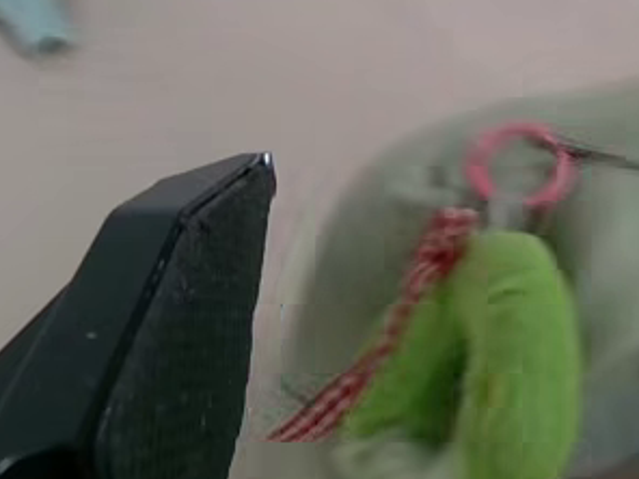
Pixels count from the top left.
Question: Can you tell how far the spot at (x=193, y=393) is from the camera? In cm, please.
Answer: Close to 7.9 cm.

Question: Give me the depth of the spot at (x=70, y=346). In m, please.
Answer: Maybe 0.069 m.

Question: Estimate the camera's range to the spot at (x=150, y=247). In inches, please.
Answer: 3.1 in or so.

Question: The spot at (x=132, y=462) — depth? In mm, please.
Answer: The depth is 68 mm.

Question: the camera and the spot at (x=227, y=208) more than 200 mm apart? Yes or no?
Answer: no

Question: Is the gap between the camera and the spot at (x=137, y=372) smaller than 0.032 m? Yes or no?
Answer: no

